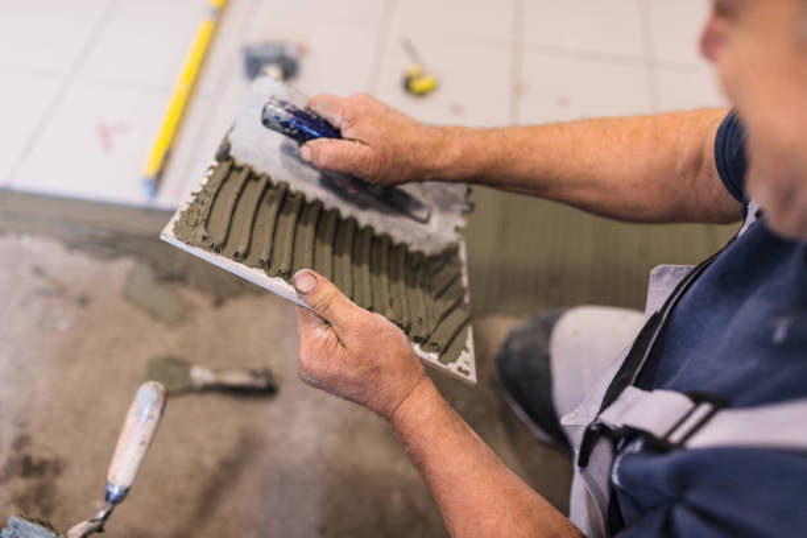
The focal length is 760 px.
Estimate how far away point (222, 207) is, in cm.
64.1
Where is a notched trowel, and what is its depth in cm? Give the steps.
Position in the image: (332, 230)
Edges: (214, 164), (470, 309)
Apparent size = √((470 − 214)² + (309 − 164)²) = 294 px
Real size ≈ 26.7 cm
Depth = focal length × real size / apparent size = 760 × 26.7 / 294 = 69.0 cm
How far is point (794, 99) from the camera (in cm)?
41.2
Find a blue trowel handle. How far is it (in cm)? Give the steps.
Position in the image: (325, 129)
Edges: (265, 103), (426, 222)
Apparent size = √((426 − 265)² + (222 − 103)²) = 200 px
Real size ≈ 17.7 cm
Depth = focal length × real size / apparent size = 760 × 17.7 / 200 = 67.3 cm
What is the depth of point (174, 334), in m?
0.958
